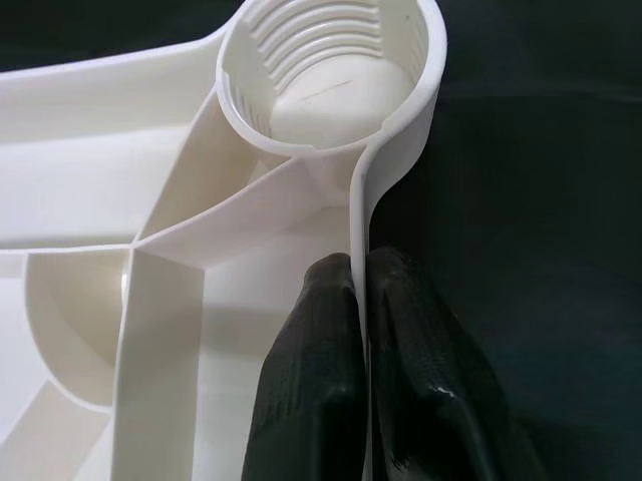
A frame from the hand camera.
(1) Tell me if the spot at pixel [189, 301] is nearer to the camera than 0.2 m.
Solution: Yes
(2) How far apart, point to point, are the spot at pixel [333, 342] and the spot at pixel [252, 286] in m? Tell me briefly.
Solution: Just about 0.069 m.
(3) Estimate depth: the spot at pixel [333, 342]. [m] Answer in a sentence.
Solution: It's about 0.062 m away.
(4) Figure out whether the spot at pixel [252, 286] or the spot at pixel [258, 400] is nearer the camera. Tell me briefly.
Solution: The spot at pixel [258, 400], it seems.
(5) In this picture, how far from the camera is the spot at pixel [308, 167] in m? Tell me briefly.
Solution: Somewhere near 0.106 m.
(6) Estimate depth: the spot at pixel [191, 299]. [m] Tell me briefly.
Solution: 0.131 m, roughly.
